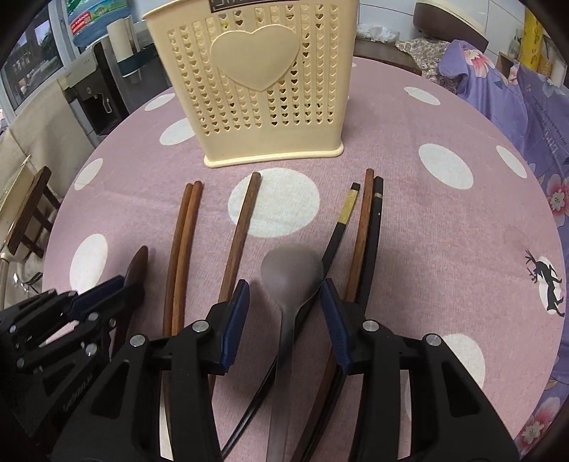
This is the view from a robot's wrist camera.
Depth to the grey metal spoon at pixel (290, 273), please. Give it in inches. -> Somewhere near 4.7in.
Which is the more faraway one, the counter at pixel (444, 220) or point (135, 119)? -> It would be point (135, 119).
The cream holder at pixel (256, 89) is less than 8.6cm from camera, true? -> no
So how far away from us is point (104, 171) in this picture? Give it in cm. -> 22.6cm from the camera.
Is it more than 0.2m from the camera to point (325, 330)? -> no
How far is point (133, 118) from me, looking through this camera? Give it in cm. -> Roughly 31.0cm.
